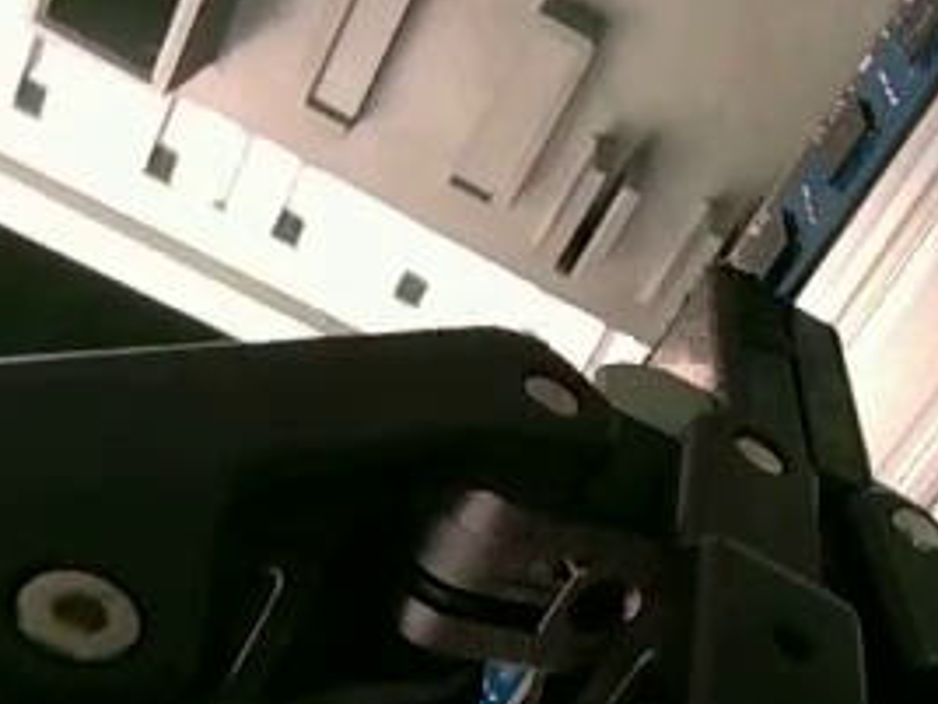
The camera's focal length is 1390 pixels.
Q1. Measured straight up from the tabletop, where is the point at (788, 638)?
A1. 302 millimetres

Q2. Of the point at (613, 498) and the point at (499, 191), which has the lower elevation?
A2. the point at (499, 191)

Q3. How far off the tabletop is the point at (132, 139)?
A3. 0 millimetres

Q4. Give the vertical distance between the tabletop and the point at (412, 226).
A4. 0 millimetres

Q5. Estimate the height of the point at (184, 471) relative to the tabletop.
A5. 309 millimetres

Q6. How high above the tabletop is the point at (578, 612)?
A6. 288 millimetres

